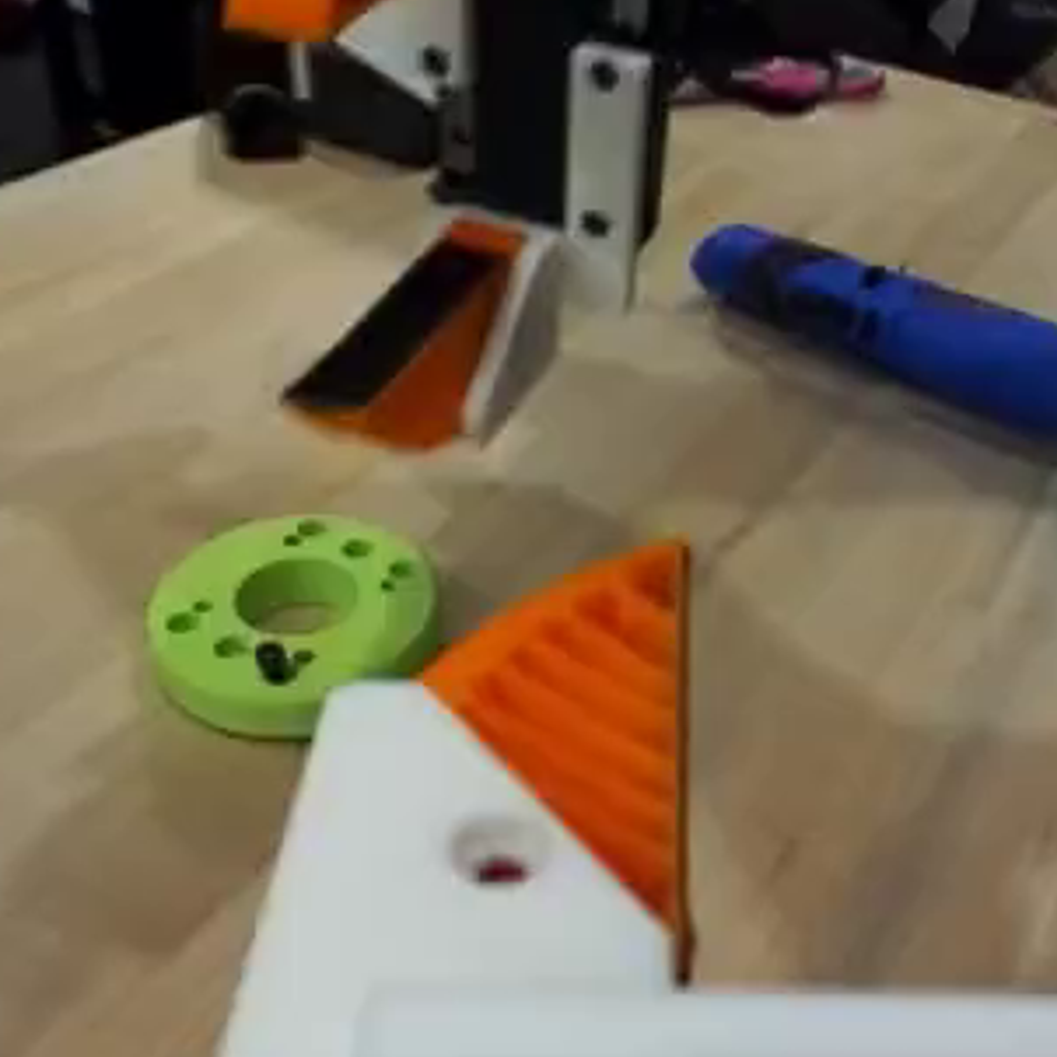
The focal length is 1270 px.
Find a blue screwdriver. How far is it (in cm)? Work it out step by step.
Location: (992, 358)
Edges: (913, 385), (945, 289)
Apparent size = sqrt((945 - 913)^2 + (385 - 289)^2) = 101 px
Real size: about 4.4 cm
Depth = focal length * real size / apparent size = 1270 * 4.4 / 101 = 55.3 cm
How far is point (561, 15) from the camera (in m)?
0.331
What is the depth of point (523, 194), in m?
0.362
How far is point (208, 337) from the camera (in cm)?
55.8
